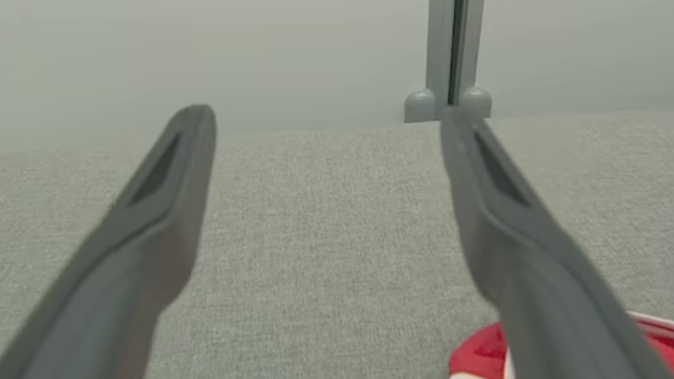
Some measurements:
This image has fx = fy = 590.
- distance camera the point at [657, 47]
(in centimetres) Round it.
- ~72 cm
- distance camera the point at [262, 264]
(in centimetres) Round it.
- ~32 cm
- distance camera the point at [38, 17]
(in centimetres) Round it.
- ~69 cm
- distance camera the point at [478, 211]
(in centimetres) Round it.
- ~9 cm
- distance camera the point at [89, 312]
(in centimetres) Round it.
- ~7 cm
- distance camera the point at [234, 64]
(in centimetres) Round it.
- ~72 cm
